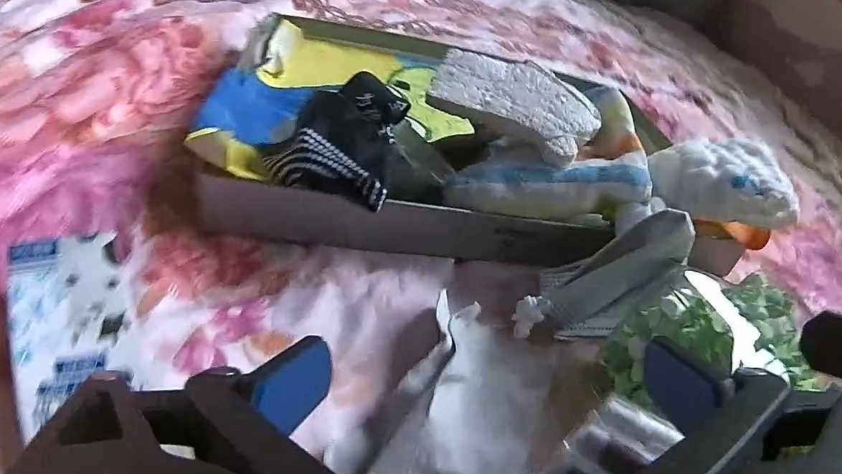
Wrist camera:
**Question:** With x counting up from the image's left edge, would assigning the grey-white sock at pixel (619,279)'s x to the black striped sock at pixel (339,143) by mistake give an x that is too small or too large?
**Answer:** Too large

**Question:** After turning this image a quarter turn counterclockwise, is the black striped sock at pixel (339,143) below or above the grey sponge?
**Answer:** Below

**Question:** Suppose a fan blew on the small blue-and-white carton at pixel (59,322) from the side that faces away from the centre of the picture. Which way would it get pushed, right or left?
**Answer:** Right

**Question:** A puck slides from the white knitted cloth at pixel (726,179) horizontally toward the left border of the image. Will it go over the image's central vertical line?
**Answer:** Yes

